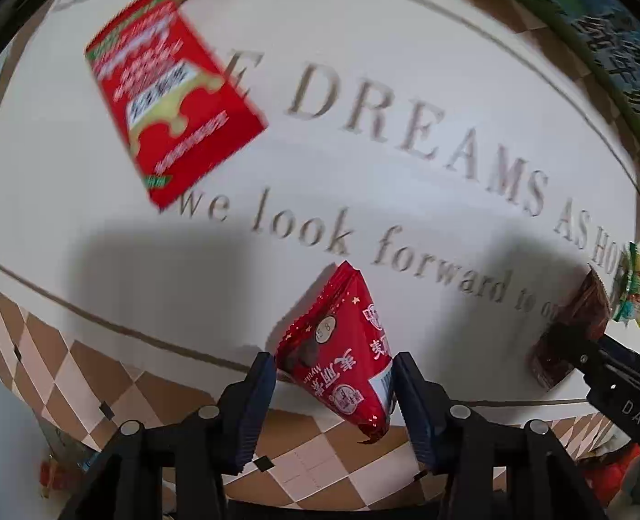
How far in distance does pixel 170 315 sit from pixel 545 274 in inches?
6.54

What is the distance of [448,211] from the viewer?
0.089 meters

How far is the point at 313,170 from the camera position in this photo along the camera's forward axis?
85mm

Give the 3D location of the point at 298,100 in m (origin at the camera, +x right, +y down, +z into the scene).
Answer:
(-0.007, -0.052, 0.080)

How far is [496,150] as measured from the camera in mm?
85

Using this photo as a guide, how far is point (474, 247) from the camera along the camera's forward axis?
3.65 inches

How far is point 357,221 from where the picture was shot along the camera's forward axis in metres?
0.091

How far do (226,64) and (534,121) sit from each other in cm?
12.4

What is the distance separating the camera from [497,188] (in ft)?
0.288

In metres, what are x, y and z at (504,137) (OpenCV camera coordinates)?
(0.071, -0.050, 0.084)

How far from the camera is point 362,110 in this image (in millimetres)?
81

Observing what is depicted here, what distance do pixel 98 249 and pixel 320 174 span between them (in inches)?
3.87

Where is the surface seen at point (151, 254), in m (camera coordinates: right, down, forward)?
(-0.066, -0.003, 0.094)

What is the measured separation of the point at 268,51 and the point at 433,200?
0.254ft

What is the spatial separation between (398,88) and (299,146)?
0.040 meters

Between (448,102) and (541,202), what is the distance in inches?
2.28

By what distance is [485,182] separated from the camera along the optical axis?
0.286 feet

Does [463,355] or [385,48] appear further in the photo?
[463,355]

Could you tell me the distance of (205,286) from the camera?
9.8 centimetres

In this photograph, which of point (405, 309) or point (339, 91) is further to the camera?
point (405, 309)
